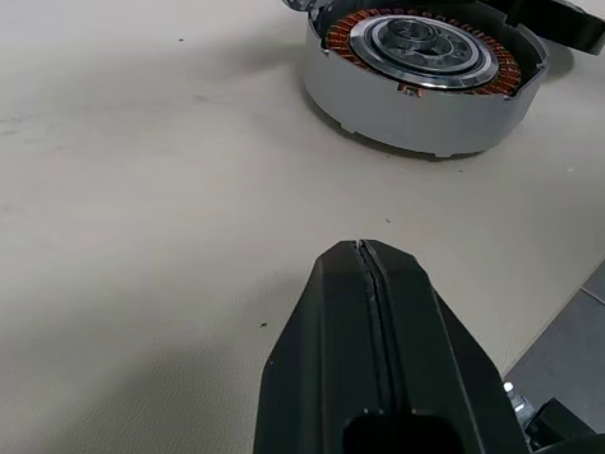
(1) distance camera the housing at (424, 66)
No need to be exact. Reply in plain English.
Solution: That's 0.18 m.
